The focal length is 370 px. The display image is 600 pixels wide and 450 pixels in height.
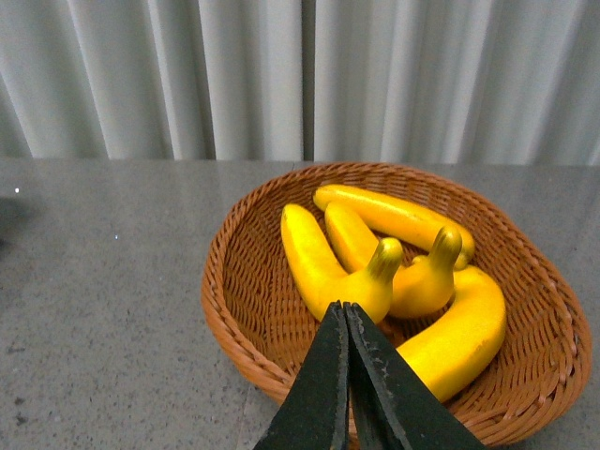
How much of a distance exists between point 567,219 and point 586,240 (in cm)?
5.1

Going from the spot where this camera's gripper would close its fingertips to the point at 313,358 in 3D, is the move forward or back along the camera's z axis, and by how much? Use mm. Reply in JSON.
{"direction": "back", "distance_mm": 24}

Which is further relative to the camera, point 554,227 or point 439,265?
point 554,227

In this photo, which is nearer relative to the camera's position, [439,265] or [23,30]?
[439,265]

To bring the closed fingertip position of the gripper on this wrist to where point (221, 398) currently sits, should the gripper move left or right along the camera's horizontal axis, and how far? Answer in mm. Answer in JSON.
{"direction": "left", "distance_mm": 61}

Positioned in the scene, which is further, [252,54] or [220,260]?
[252,54]

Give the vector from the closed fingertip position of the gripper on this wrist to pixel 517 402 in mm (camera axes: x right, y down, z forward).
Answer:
(101, 65, 86)

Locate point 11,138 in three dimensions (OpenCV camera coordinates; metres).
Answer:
(-0.521, -0.165, 0.667)

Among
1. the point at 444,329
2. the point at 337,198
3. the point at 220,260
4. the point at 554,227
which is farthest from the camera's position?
the point at 554,227

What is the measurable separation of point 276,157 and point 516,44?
0.41 metres

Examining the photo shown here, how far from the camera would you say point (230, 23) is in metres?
0.55

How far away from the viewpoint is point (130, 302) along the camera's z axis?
0.34 metres

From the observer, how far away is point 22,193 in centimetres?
53.9

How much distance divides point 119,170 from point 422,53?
51.8cm

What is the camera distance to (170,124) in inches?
24.89

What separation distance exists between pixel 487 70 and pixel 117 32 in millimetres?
570

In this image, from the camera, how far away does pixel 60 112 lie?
629mm

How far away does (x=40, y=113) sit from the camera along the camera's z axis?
2.033 feet

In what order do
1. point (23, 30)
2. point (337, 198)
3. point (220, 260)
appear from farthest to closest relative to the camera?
point (23, 30)
point (337, 198)
point (220, 260)

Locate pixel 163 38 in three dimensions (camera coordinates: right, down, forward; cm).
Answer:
(-20.4, -28.4, 55.2)

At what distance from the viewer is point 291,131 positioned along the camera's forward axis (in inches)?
24.71

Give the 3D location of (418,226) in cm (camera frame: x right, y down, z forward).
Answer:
(11.4, -0.3, 36.2)

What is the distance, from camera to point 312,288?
28.2cm

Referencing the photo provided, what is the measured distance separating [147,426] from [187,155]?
50.3 cm

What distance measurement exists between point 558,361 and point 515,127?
1.723 ft

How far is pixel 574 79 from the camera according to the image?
578 mm

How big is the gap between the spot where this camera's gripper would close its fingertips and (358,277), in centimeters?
14.6
